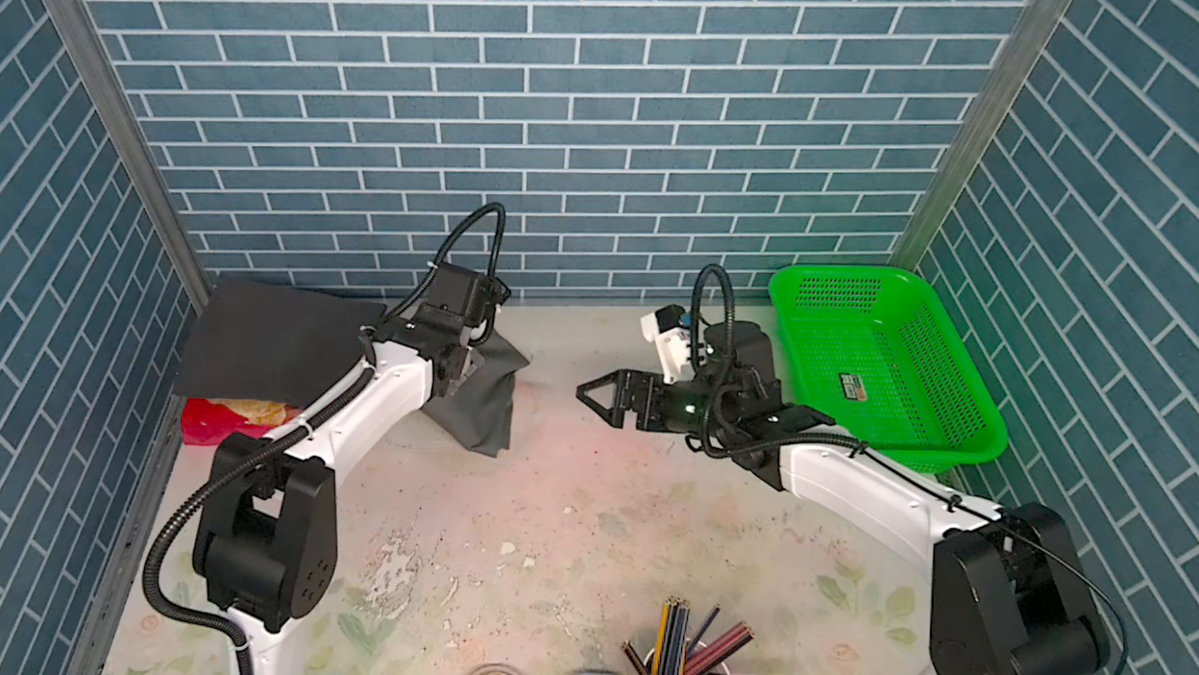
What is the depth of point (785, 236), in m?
1.166
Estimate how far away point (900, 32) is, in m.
0.911
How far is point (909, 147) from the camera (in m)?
1.043
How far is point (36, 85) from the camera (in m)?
0.835
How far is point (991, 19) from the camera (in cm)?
90.2
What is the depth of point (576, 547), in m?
0.949
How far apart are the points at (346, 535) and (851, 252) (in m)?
0.931
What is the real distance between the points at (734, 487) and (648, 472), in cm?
12.4
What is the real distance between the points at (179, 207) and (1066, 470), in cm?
128.2
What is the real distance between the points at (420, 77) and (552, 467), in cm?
57.5
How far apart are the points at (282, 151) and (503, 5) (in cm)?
39.3
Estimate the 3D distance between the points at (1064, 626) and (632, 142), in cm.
76.9
